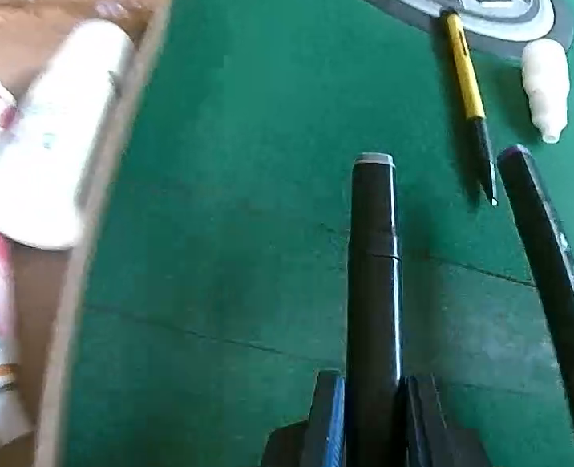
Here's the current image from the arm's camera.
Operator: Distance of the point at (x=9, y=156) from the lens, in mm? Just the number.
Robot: 126
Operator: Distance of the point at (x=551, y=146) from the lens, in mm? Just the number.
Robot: 237
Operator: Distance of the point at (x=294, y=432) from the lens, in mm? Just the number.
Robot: 95
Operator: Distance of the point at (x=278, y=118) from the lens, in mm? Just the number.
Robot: 203
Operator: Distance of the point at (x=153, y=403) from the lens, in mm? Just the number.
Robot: 141
